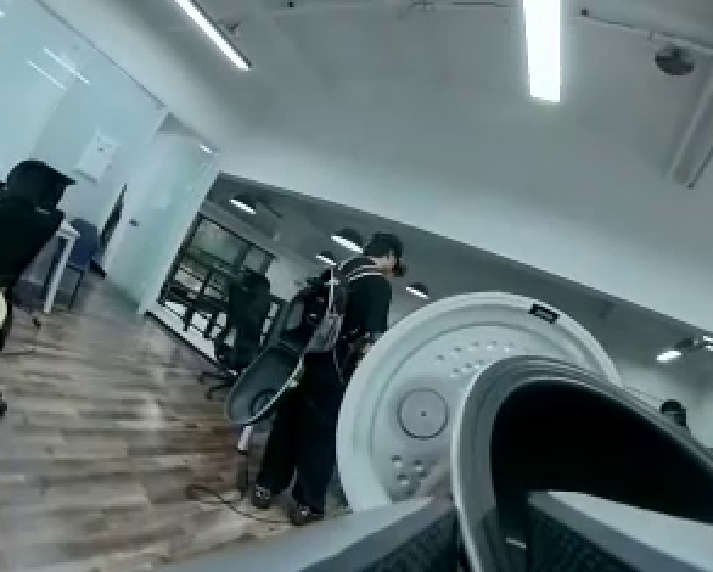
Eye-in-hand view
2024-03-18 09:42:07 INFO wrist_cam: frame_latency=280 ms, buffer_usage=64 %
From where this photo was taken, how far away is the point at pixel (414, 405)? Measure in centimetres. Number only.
30

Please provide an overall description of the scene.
A person in dark clothing and a cap stands on a wood-look floor in an office, wearing a pack on the back. Office chairs and glass partitions are visible to the left, and bright linear lights hang overhead. A round, pale object with small holes and a dark, curved object fill much of the foreground, and the view is tilted.

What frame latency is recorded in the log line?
280 ms

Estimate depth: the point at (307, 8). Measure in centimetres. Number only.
338

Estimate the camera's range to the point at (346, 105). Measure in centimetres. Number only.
429

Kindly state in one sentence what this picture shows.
The picture shows a tilted view of an office interior in which a person wearing dark clothing stands behind a large, round, pale object.

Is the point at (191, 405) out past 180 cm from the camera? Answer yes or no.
Yes.

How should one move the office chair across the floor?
Roll it gently on its casters.

